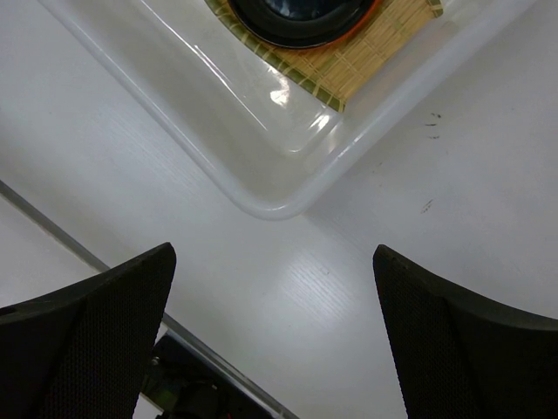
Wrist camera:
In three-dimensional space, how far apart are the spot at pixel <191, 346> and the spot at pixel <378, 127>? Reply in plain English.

The 3D distance between the spot at pixel <191, 346> and the spot at pixel <378, 127> comes to 39.3cm.

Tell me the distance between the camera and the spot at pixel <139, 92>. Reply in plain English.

The spot at pixel <139, 92> is at a depth of 26.7cm.

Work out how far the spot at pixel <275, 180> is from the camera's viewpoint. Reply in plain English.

In camera coordinates, the spot at pixel <275, 180> has a depth of 31.9cm.

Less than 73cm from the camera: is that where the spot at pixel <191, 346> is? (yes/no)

yes

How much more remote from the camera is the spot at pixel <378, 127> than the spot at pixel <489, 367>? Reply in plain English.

The depth of the spot at pixel <378, 127> minus the depth of the spot at pixel <489, 367> comes out to 18.1cm.

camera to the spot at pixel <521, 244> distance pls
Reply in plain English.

The camera is separated from the spot at pixel <521, 244> by 37.8cm.

